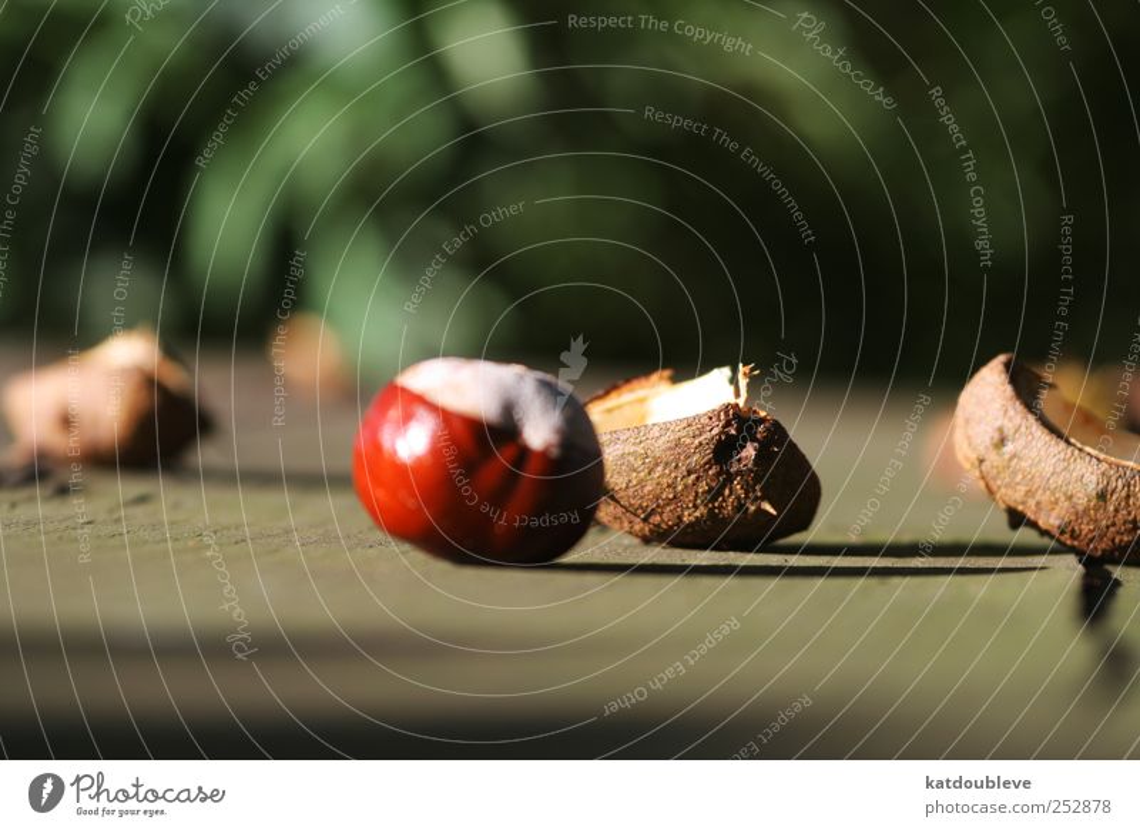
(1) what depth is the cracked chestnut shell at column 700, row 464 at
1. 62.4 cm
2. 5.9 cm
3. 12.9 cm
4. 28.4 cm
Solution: 4.
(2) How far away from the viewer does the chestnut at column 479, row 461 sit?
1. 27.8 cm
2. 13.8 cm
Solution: 1.
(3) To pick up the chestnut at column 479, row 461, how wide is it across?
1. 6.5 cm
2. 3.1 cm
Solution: 2.
